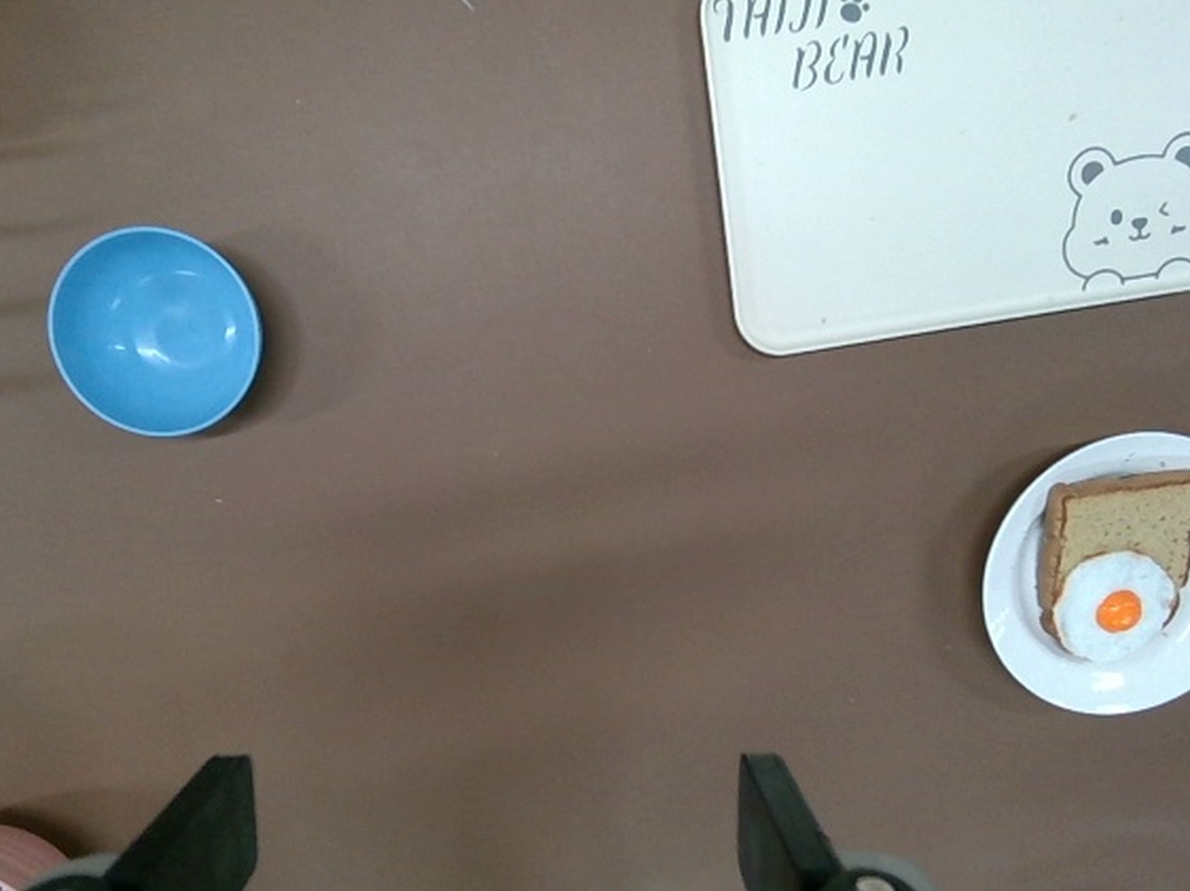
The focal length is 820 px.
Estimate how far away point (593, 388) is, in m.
0.60
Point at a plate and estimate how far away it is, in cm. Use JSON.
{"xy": [1021, 631], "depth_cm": 62.9}
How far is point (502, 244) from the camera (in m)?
0.58
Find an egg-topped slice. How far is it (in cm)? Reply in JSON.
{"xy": [1127, 564], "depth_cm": 59.8}
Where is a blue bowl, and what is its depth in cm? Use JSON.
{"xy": [153, 331], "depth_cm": 56.7}
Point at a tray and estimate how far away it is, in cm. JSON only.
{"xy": [968, 140], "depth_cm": 57.3}
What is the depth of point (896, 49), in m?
0.56
